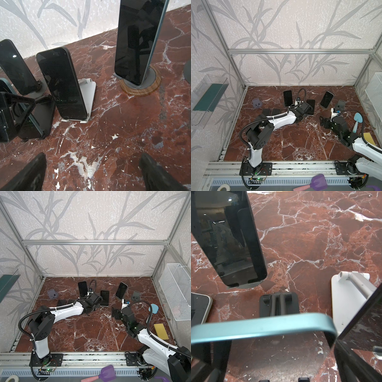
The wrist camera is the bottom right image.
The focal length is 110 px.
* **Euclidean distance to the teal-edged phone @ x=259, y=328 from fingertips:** 2.5 inches.
